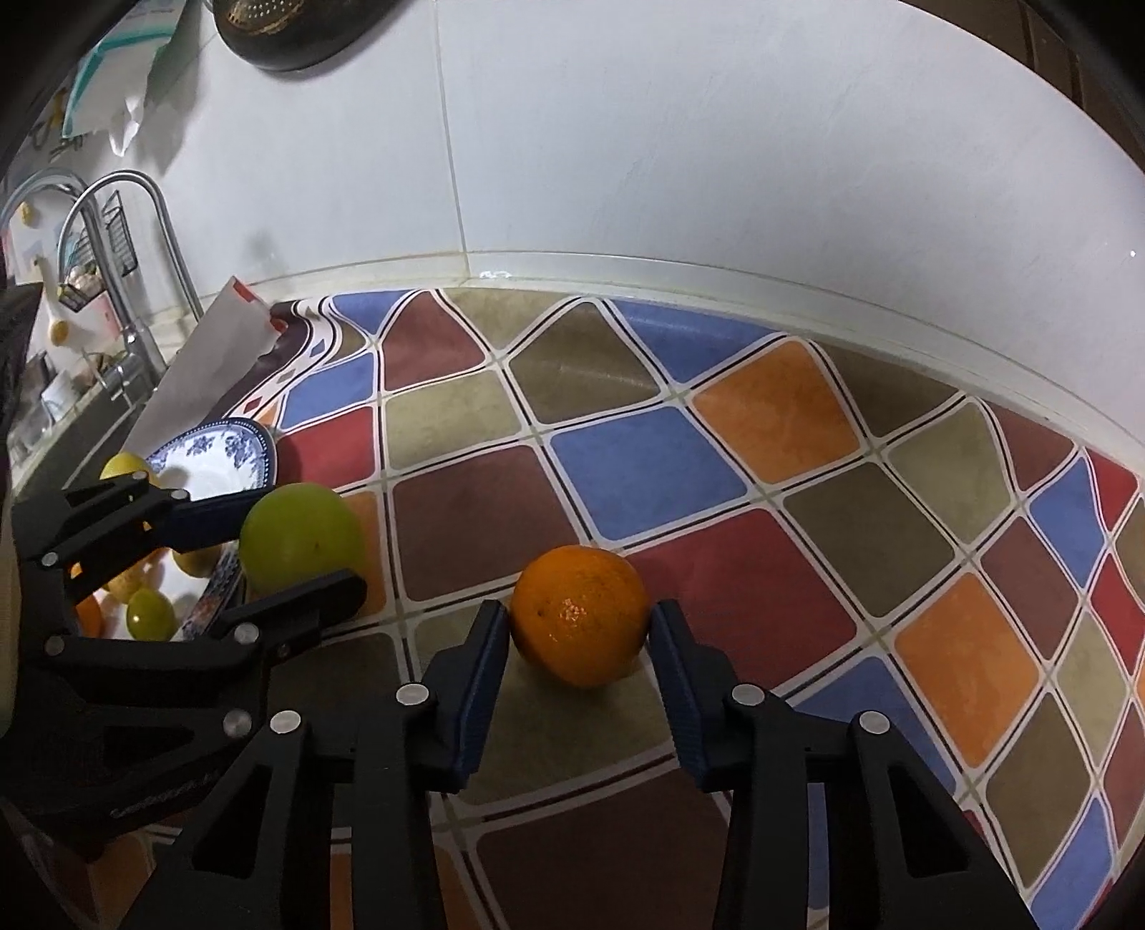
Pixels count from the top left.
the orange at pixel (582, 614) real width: 4 centimetres
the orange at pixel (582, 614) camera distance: 11 centimetres
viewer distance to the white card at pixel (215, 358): 26 centimetres
